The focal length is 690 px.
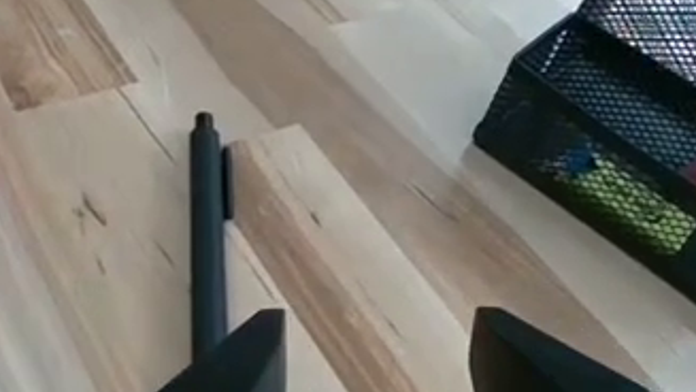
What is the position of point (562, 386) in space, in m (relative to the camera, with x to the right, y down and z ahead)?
(0.024, 0.021, 0.077)

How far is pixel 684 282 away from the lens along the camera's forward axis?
240 mm

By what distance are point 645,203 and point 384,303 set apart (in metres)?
0.102

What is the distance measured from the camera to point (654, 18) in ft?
0.861

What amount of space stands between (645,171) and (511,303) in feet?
0.211

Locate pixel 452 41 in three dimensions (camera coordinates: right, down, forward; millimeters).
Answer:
(46, -69, 313)

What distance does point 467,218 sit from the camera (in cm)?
24.2

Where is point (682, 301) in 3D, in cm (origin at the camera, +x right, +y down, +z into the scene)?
(11.5, 3.6, 24.0)

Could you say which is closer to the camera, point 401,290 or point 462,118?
point 401,290

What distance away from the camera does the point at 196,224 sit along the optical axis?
20.9cm

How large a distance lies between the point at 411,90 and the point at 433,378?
0.127m

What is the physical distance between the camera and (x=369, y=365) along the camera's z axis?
0.194 m

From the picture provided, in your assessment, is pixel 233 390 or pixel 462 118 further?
pixel 462 118

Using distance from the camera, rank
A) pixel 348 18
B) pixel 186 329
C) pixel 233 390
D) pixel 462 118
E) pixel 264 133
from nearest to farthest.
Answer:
pixel 233 390 < pixel 186 329 < pixel 264 133 < pixel 462 118 < pixel 348 18

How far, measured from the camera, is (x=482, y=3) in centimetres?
34.1

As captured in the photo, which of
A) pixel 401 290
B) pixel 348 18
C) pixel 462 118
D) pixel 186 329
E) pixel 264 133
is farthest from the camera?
pixel 348 18

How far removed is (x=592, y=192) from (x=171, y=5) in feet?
0.592

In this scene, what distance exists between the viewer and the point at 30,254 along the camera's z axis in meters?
0.191

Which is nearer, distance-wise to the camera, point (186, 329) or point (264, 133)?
point (186, 329)

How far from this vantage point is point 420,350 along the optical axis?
201 millimetres

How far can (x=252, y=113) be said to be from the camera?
0.251m

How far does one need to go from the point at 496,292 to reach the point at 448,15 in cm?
15.5

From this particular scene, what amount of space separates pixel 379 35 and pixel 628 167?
12.1cm
